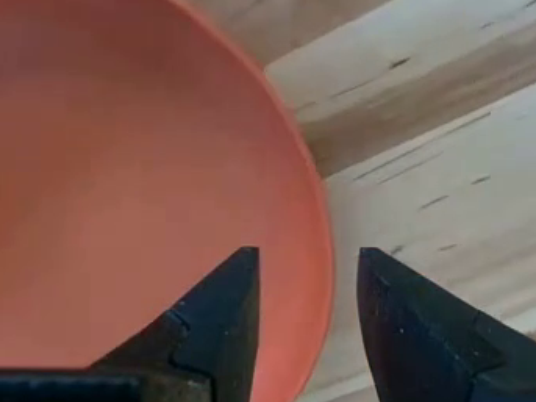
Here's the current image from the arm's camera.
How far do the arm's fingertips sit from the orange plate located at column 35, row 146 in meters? 0.126
